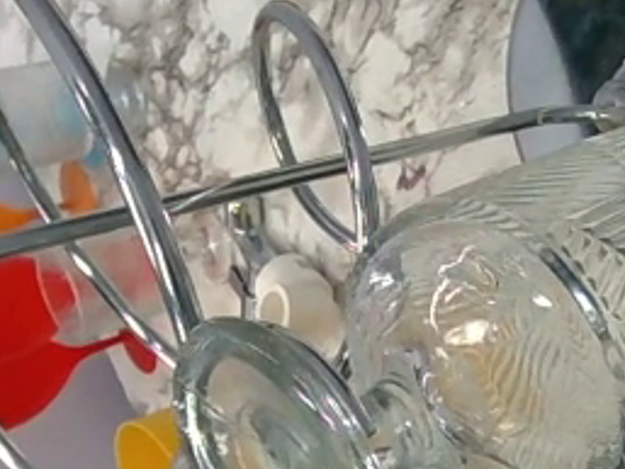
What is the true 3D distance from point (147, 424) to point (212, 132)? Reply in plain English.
The real-world distance between point (147, 424) and point (212, 132) is approximately 26.9 centimeters.
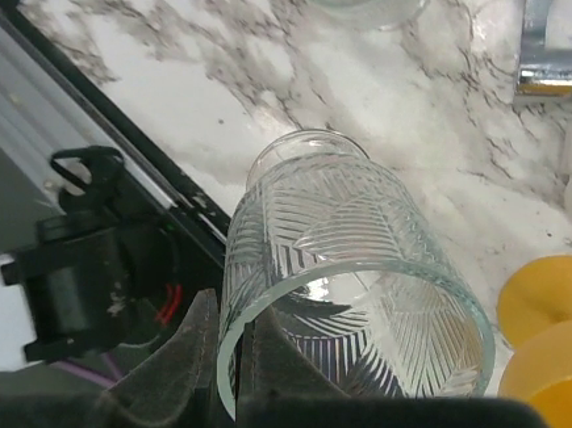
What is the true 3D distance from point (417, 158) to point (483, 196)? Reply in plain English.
The real-world distance between point (417, 158) and point (483, 196) is approximately 4.8 centimeters.
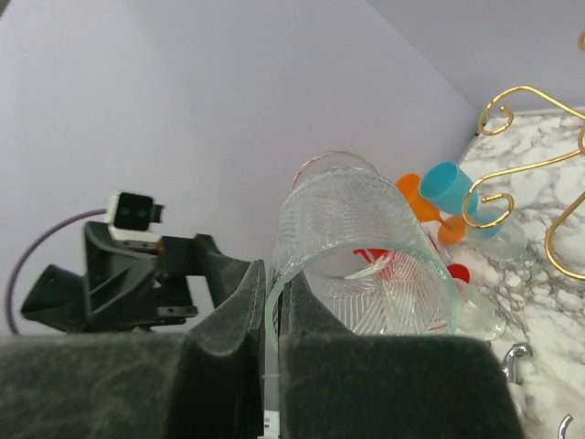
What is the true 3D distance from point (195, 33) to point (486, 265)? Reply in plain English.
The real-world distance between point (195, 33) and point (486, 265) is approximately 71.7 centimeters.
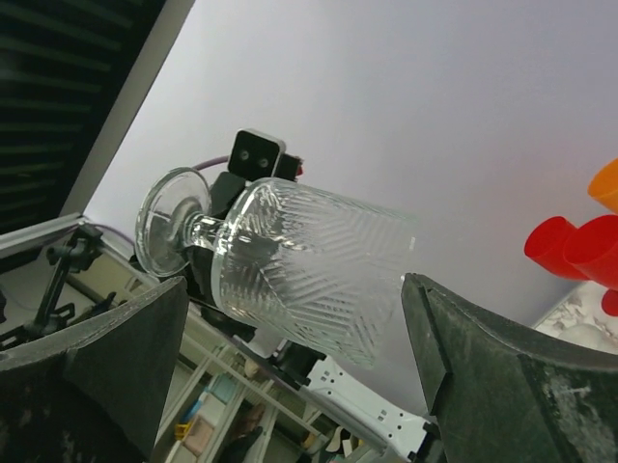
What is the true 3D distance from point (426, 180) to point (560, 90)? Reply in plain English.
The real-world distance between point (426, 180) and point (560, 90) is approximately 27.7 centimeters.
